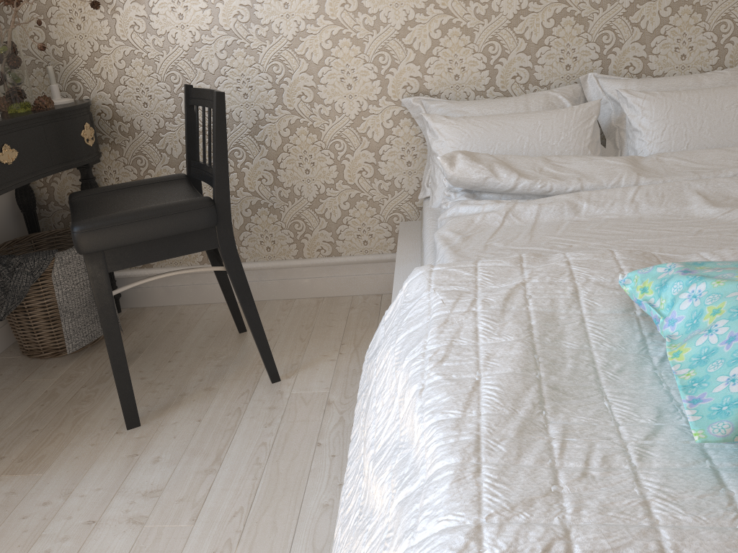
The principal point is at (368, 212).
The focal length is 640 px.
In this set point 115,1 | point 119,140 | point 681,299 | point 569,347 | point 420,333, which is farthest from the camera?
point 119,140

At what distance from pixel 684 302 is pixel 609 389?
15 centimetres

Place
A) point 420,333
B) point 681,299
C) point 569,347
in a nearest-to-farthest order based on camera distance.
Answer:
1. point 681,299
2. point 569,347
3. point 420,333

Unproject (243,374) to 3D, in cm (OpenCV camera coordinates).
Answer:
(-38, 49, 194)

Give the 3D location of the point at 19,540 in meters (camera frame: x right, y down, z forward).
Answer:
(-0.75, 0.70, 1.36)

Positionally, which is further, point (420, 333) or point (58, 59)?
point (58, 59)

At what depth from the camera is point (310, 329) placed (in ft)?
7.18

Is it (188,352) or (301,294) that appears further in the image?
(301,294)

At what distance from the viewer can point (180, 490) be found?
1462 millimetres

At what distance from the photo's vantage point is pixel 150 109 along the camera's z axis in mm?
2291

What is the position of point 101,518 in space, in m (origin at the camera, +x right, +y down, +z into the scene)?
(-0.59, 0.67, 1.40)

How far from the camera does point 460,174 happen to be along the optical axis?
1707 millimetres

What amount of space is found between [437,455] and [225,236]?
1099mm

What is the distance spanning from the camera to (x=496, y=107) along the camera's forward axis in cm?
203

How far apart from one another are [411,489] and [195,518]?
0.83m

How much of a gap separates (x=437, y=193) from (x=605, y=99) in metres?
0.66

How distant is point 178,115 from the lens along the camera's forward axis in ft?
7.51

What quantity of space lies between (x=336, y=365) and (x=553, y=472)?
1.30 metres

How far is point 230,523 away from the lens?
135 centimetres

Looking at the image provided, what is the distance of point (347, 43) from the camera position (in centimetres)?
217

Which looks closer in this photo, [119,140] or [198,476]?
[198,476]

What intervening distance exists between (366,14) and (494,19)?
428mm

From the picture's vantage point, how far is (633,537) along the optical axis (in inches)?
23.3
